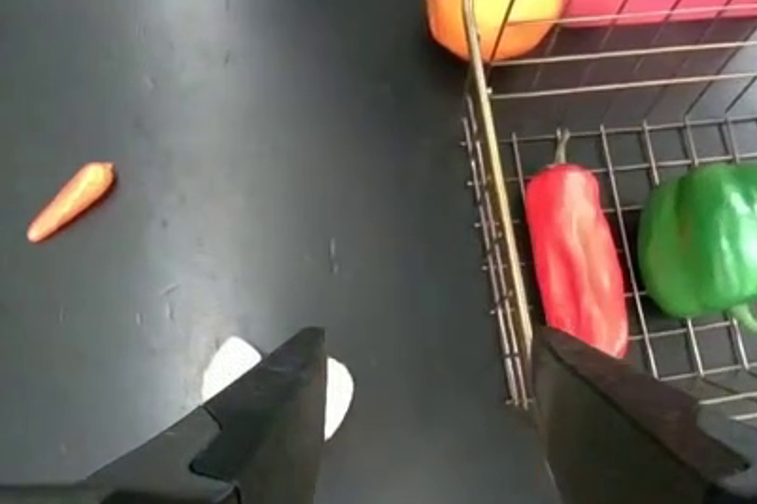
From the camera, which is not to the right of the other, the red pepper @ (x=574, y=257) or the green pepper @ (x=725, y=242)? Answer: the red pepper
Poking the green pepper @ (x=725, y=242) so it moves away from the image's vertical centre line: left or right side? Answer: left
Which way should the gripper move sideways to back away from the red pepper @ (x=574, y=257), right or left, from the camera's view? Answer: left
